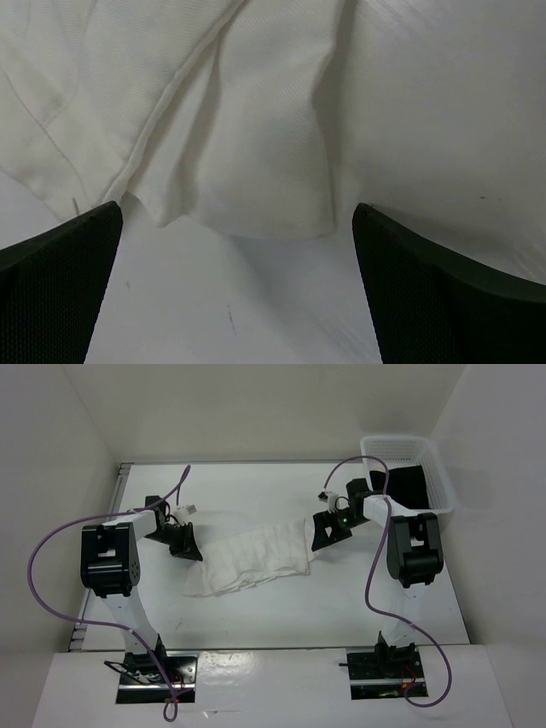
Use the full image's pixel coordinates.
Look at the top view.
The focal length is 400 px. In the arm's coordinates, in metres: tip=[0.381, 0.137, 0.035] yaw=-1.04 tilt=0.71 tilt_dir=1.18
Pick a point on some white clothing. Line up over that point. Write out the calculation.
White clothing: pixel (123, 42)
Spot straight below the gripper: (259, 193)
Offset right in the image ≈ -0.065 m
Offset up in the image ≈ 0.059 m
Image right, in the arm's axes = (cos(yaw), sin(yaw)) = (cos(-1.04), sin(-1.04)) = (0.506, -0.862)
Image up, in the arm's axes = (-sin(yaw), cos(yaw)) = (0.862, 0.506)
Move = offset right · image right + offset up · image up = -0.065 · (0.506, -0.862) + 0.059 · (0.862, 0.506) = (0.018, 0.086) m
Target = tip + move = (0.381, 0.137) + (0.018, 0.086) = (0.399, 0.223) m
Distance to move = √(0.018² + 0.086²) = 0.088 m
Already lined up (within 0.02 m)? 0.088 ≥ 0.02, so no
